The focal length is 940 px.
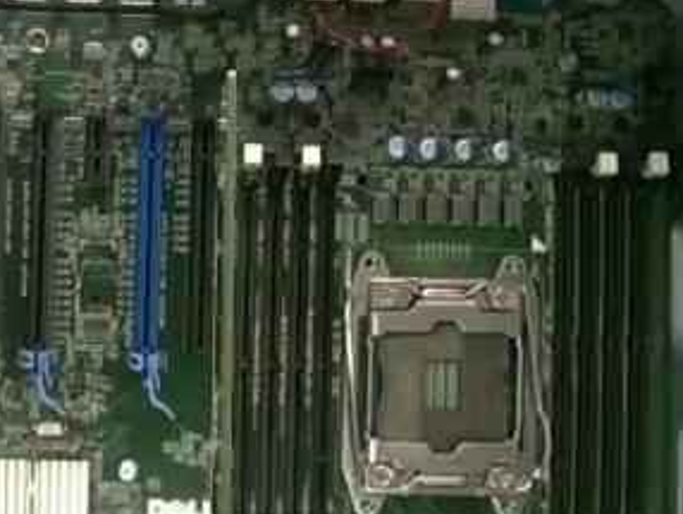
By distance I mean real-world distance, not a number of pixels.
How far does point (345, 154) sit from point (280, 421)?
0.355 ft

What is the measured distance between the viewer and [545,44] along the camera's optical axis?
1.299 feet

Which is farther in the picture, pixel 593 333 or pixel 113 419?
pixel 593 333

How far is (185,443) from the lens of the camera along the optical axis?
365 millimetres

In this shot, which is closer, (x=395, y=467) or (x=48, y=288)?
(x=48, y=288)

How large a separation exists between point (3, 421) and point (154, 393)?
0.203 ft

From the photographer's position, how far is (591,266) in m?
0.39

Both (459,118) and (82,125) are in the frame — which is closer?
(82,125)

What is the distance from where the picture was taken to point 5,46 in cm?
35.4

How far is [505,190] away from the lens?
39.1 cm

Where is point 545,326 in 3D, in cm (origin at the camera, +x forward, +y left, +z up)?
(39.4, -7.9, -2.7)

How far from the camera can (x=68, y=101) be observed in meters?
0.36

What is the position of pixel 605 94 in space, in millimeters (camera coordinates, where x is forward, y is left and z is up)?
(393, -103, 65)

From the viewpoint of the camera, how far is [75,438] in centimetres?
35.6

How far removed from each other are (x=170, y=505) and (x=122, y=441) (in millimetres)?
31

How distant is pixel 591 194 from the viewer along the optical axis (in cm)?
39.4

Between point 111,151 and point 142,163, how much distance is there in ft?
0.05

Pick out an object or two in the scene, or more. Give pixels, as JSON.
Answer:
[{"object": "ram", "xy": [228, 316]}]
